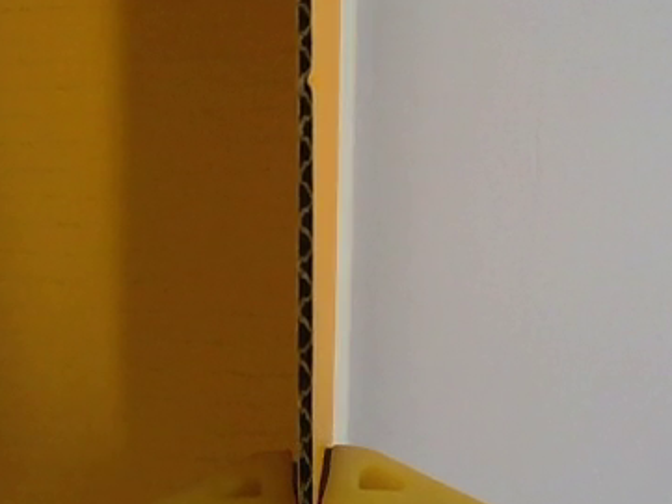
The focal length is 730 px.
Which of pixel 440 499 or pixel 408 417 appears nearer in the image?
pixel 440 499

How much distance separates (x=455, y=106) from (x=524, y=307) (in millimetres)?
139

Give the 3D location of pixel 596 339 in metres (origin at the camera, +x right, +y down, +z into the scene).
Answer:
(0.165, 0.055, 0.474)

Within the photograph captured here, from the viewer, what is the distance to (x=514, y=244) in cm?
48.0

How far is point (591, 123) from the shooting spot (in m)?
0.455

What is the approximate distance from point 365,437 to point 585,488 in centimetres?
14.9

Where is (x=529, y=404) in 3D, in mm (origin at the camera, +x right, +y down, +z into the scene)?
(127, 100, 493)

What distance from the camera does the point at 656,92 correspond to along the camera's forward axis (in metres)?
0.441

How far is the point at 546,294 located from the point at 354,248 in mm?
131

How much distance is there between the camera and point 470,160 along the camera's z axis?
0.481m

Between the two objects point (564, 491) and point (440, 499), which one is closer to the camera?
point (440, 499)

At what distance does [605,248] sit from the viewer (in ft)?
1.521

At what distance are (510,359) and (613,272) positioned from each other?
0.087 metres

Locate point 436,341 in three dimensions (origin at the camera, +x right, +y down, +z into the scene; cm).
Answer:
(6.8, 6.1, 50.7)

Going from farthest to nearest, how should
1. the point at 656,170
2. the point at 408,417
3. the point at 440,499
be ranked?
the point at 408,417 → the point at 656,170 → the point at 440,499

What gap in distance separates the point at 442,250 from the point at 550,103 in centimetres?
11.8

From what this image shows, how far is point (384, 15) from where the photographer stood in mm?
482

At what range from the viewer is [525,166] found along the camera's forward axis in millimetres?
471

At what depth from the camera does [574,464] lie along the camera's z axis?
1.608 feet

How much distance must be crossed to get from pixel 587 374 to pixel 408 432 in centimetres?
12.8

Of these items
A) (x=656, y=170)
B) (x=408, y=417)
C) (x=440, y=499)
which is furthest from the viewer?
(x=408, y=417)

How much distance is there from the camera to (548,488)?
49.8cm
